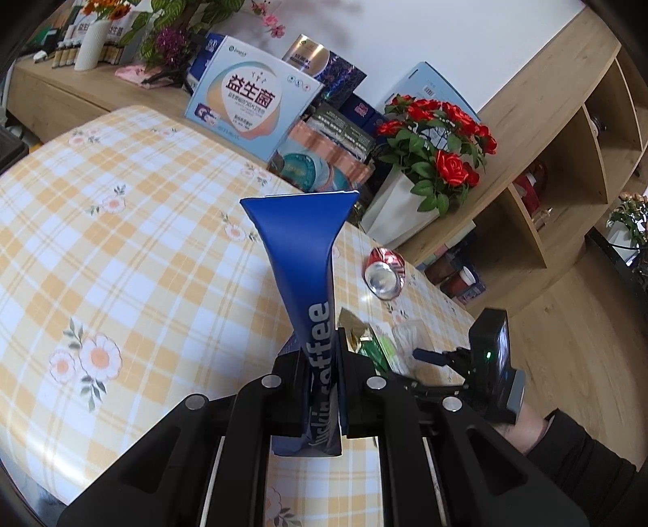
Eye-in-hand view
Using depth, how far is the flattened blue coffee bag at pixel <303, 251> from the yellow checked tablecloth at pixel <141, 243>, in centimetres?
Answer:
I get 23.3cm.
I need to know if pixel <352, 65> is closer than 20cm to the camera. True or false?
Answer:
false
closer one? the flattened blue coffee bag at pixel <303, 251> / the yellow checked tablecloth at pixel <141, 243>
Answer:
It's the flattened blue coffee bag.
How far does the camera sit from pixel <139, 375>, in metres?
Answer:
0.143m or so.
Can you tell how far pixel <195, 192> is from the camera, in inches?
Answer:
Its depth is about 12.1in.
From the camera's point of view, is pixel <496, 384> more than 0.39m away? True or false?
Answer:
false
